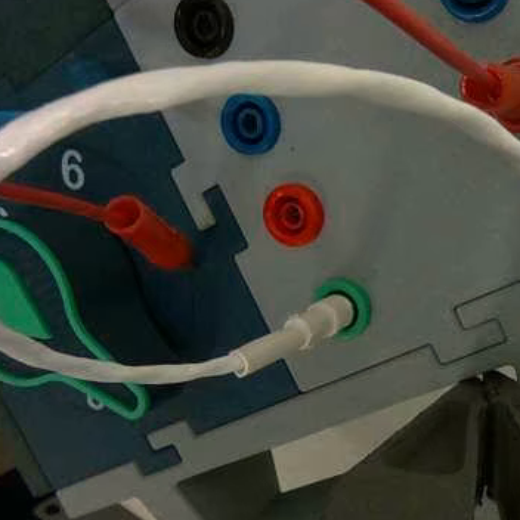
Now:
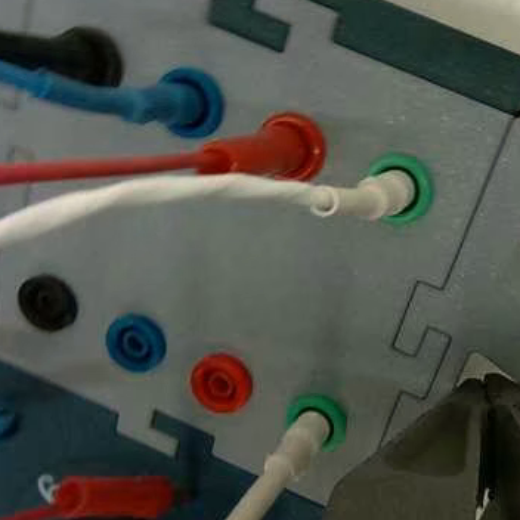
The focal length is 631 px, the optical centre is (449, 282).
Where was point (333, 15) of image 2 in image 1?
moved
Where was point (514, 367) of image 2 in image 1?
moved
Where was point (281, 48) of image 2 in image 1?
moved
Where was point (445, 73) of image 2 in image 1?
moved
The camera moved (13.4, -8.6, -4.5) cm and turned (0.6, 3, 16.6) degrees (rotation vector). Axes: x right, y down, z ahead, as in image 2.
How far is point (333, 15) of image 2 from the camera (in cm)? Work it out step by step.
In image 1: it moved, so can't triangulate
Estimated depth ≈ 11.1 cm
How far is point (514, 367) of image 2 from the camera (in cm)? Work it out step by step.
In image 1: it moved, so can't triangulate
Estimated depth ≈ 12.5 cm
